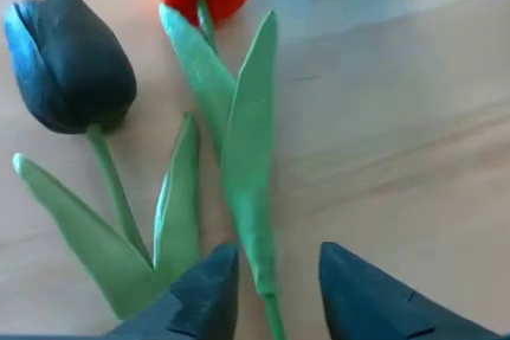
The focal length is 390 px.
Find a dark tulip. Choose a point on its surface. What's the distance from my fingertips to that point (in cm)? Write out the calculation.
Where the fingertips would meet: at (284, 262), depth ≈ 11.0 cm
Dark tulip: at (70, 61), depth ≈ 11.4 cm
Forward = object depth − fingertip depth = 11.4 − 11.0 = 0.4 cm
Right of the fingertips ≈ -6.3 cm
Down from the fingertips ≈ -5.9 cm
Total distance = √(forward² + right² + down²) = √(0.4² + (-6.3)² + (-5.9)²) = 8.6 cm
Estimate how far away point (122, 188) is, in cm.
12.9
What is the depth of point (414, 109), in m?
0.152
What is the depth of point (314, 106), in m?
0.150
